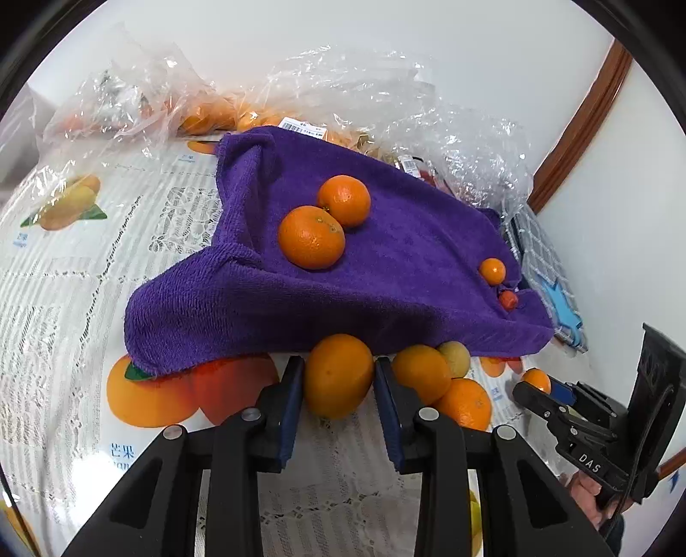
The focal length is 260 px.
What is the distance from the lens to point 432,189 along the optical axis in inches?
11.84

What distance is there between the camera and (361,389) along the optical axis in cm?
10.6

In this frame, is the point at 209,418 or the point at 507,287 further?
the point at 507,287

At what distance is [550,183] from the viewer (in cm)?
49.7

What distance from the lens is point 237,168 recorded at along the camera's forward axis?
0.536 feet

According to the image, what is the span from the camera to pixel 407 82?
306 millimetres

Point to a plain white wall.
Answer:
[343, 34]

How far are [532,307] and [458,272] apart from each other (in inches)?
4.63

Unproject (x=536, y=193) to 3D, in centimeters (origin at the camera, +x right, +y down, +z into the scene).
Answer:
(54.7, -28.6, 53.8)

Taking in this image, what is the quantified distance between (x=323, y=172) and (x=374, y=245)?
0.105 metres

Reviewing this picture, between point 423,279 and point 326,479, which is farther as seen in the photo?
point 423,279

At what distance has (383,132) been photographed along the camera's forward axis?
0.322m

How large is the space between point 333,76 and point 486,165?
0.267 meters

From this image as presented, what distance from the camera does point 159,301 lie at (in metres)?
0.088

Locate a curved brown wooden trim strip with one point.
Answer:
(578,128)

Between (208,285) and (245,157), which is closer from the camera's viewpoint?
(208,285)

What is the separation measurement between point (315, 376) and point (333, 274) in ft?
0.268

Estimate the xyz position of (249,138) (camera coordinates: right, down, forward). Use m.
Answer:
(-0.070, -0.124, 0.171)

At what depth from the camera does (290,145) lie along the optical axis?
0.228 meters
